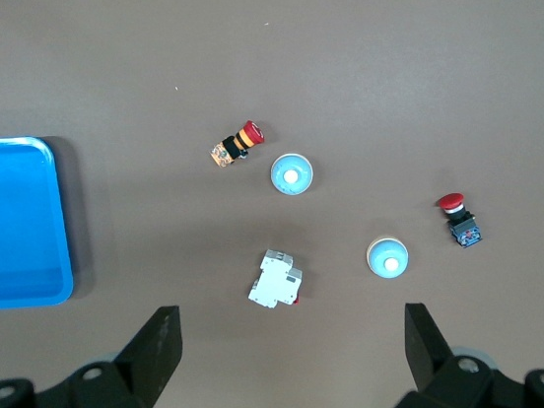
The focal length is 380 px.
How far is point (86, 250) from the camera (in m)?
0.610
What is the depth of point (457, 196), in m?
0.568
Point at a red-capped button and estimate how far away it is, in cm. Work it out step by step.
Pixel: (454, 200)
Opposite edges: (438, 205), (463, 197)
Apparent size = sqrt((463 - 438)^2 + (205 - 197)^2) = 26 px
Real size: about 3.7 cm
Depth = focal length * real size / apparent size = 380 * 3.7 / 26 = 54.1 cm
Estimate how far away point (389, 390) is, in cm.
63.8
